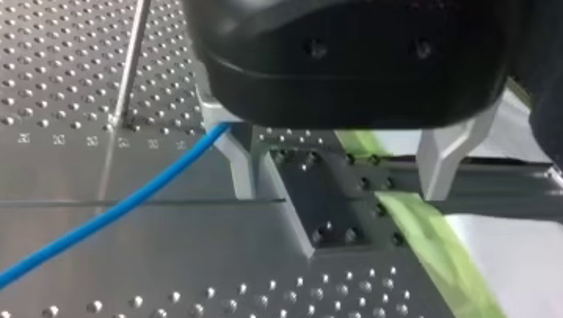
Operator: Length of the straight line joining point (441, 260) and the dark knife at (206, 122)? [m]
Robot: Can't see any dark knife
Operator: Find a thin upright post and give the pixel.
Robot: (134, 49)
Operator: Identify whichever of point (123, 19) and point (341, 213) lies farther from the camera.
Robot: point (123, 19)
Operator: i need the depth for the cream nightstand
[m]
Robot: Not in view
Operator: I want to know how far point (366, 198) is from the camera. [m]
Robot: 0.395
